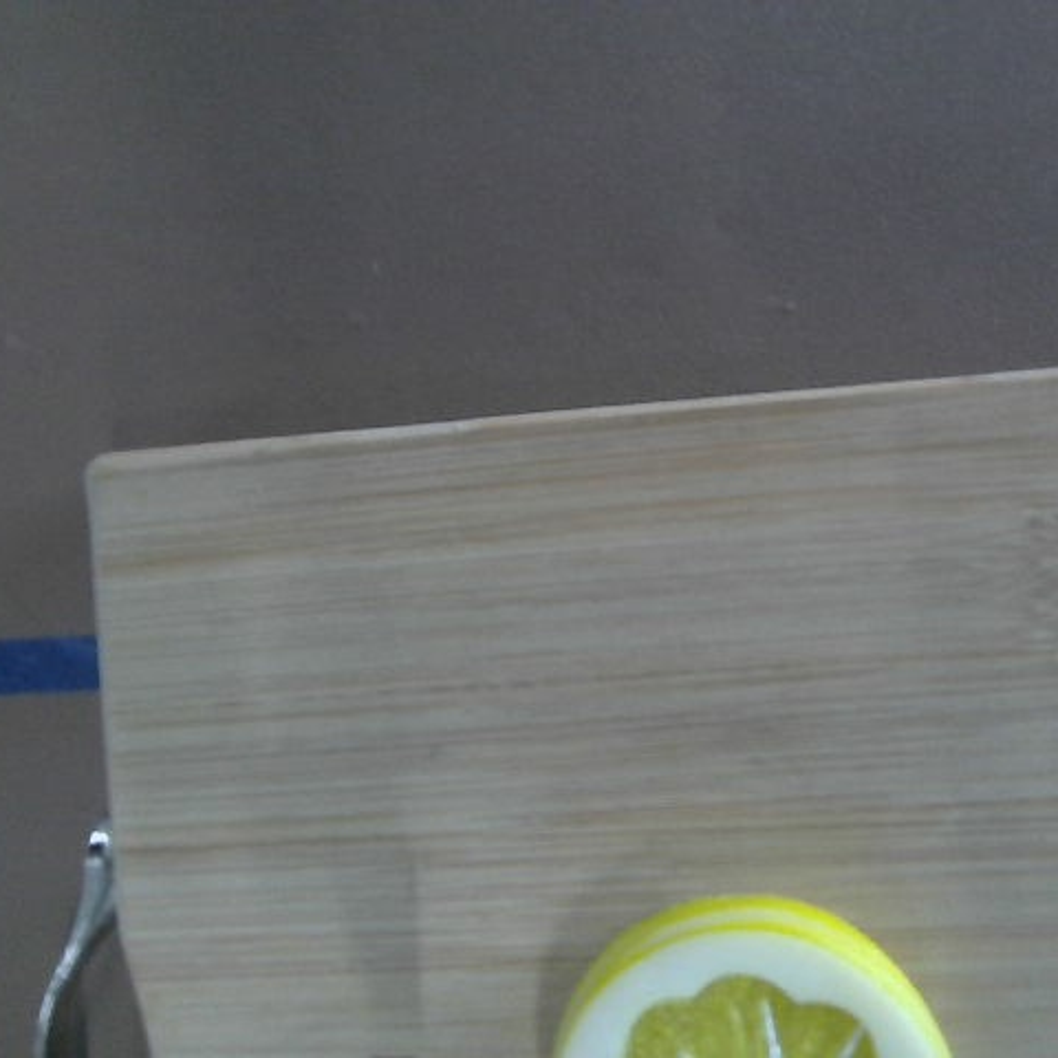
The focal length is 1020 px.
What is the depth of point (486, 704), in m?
0.17
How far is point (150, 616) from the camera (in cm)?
17.0
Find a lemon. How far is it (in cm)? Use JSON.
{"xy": [726, 975], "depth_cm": 15.0}
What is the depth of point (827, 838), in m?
0.16
